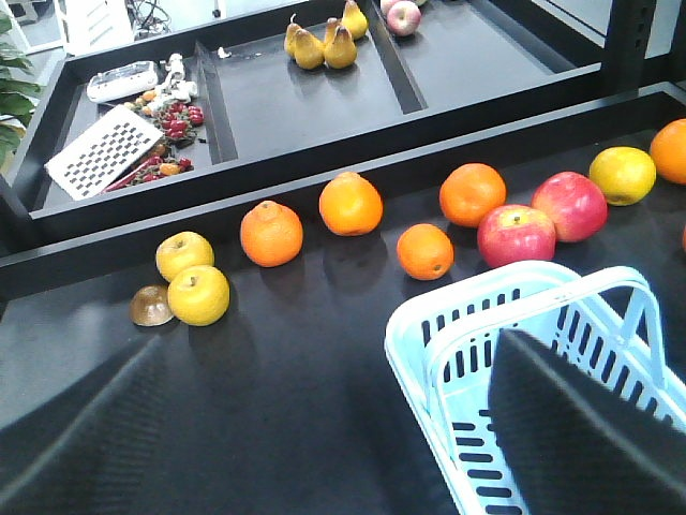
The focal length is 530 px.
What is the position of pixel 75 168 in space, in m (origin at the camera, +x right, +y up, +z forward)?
(-0.504, 0.132, 1.053)

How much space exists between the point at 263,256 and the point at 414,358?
1.032 feet

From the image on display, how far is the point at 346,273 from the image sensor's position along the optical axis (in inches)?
29.58

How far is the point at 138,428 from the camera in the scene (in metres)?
0.091

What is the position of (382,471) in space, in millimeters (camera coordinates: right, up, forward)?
(51, -239, 542)

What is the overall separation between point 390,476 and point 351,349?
16.1 cm

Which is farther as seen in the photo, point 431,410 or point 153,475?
point 153,475

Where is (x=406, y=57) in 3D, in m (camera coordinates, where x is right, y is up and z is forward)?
(0.171, 0.406, 1.211)

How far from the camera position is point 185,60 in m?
1.379

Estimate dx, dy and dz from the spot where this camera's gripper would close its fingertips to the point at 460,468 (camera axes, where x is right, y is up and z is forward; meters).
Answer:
(0.092, -0.136, 0.263)

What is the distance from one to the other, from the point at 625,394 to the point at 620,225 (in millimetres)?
356

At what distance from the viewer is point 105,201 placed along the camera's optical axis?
874 mm

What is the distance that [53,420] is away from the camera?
0.082 meters

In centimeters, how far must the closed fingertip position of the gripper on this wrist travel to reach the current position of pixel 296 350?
56.2

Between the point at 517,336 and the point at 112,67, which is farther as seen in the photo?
the point at 112,67

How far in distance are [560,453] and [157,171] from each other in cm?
98.3

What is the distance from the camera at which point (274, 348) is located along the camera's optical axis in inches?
26.65

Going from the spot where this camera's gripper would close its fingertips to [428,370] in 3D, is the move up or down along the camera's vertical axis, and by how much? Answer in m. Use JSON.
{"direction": "down", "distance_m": 0.064}

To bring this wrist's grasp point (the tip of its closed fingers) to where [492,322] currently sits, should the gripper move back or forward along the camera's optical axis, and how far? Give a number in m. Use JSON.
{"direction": "forward", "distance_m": 0.240}

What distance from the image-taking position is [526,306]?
365mm

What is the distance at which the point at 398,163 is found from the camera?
2.678 feet

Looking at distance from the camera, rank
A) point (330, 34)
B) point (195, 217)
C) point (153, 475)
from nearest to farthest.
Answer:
point (153, 475)
point (195, 217)
point (330, 34)

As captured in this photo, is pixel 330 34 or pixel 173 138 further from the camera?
pixel 330 34

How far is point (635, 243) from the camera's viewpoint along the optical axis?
702 mm

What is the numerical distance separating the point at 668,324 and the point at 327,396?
392mm

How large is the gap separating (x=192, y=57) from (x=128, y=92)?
220 millimetres

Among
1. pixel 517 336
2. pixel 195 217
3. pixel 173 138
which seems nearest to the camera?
pixel 517 336
